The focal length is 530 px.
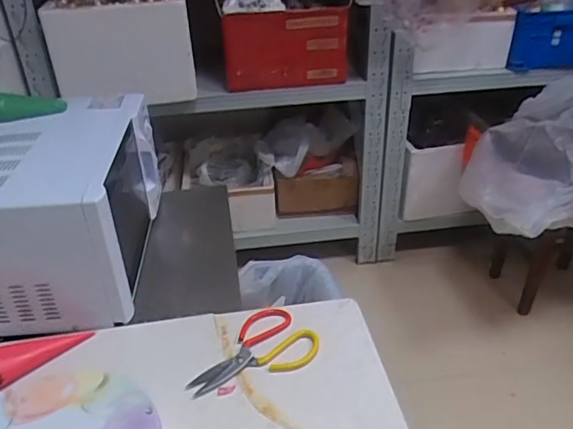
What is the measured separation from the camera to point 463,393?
177.2 cm

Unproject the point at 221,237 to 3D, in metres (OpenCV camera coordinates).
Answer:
(-0.149, 0.053, 1.215)

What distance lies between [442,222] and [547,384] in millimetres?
746

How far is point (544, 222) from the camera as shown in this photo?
58.94 inches

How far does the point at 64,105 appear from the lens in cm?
101.0

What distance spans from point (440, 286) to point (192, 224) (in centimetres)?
135.5

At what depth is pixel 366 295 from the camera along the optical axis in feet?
7.229

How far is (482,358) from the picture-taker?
6.174ft

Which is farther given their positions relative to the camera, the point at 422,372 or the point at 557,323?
the point at 557,323

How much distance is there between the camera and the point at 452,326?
2.018m

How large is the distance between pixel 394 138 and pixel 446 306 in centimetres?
69.3

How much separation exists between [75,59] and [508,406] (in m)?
1.744

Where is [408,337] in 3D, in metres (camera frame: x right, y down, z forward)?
(0.449, 0.453, 1.976)

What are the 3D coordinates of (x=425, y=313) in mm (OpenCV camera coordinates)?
(539, 386, 2088)

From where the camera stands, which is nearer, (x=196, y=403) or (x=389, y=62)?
(x=196, y=403)

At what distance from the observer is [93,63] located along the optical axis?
158.9 cm

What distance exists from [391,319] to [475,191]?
23.59 inches

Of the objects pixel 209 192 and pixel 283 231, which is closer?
pixel 209 192

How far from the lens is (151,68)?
5.246 ft

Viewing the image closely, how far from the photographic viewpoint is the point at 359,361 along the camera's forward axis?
0.816 metres

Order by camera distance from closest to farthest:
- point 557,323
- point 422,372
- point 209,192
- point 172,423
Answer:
point 172,423, point 209,192, point 422,372, point 557,323

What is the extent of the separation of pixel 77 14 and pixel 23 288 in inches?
35.21

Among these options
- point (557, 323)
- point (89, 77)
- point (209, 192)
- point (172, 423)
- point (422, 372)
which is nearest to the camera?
point (172, 423)
